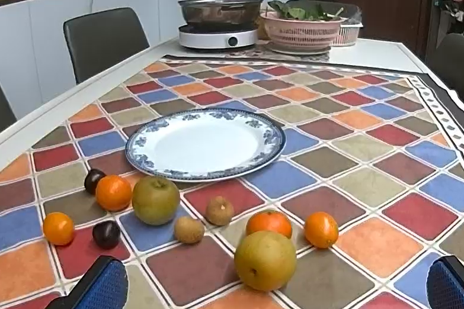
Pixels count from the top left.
To decrease the gap between the yellow-green fruit located at <264, 258> and the dark fruit located at <105, 234> by moving only the yellow-green fruit located at <264, 258>, do I sweep it right or left in the image?
=> left
If the column index for the yellow-green fruit located at <264, 258> were accidentally copied from the dark fruit located at <105, 234>, would it be too small or too large, with columns numbered left to right?
=> too small
